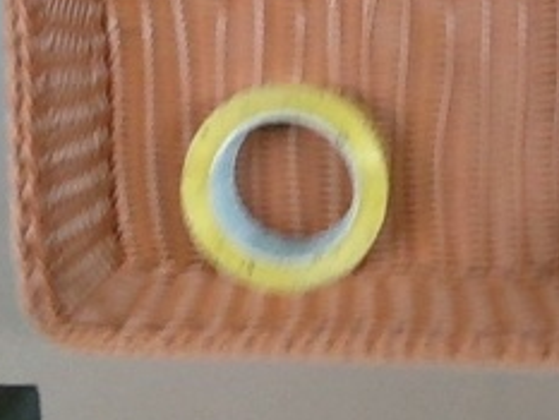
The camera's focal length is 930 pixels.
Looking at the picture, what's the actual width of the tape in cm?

11.2 cm

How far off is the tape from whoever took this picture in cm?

50.3 cm

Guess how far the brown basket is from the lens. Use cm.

53.7 cm

